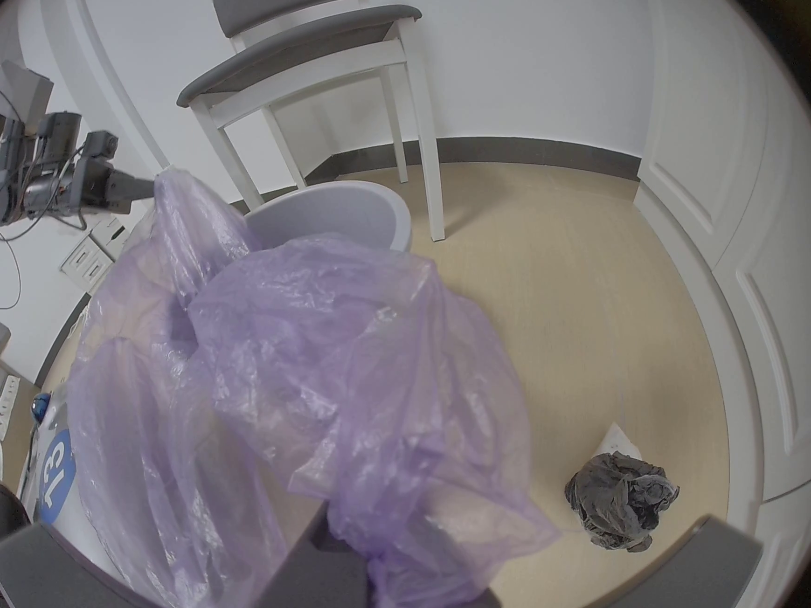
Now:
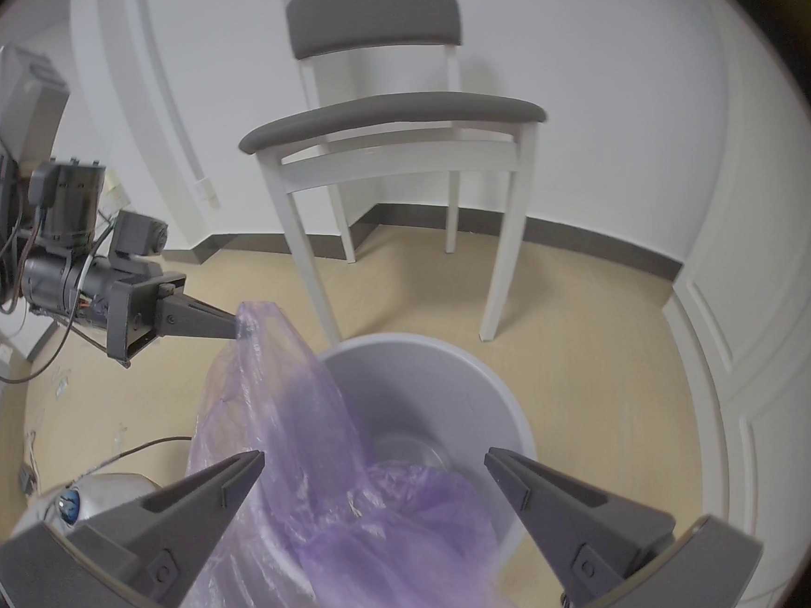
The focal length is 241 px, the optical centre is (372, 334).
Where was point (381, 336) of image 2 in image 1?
[288, 192]
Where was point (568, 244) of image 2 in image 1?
[524, 158]
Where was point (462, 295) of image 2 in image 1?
[415, 210]
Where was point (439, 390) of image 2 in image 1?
[352, 234]
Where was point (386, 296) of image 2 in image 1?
hidden
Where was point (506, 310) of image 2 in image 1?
[459, 215]
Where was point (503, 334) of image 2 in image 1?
[456, 233]
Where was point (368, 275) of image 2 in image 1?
hidden
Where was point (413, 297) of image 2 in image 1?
hidden
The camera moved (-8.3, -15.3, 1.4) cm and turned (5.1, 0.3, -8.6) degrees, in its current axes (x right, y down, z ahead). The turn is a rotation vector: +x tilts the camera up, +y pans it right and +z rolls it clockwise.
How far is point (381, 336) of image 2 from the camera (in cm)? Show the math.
Same point in image 1: (288, 192)
Lens distortion: too large to triangulate
Depth by eye: about 24.1 cm
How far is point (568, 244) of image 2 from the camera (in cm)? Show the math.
Same point in image 1: (524, 158)
Lens distortion: too large to triangulate
Depth by eye: about 67.5 cm
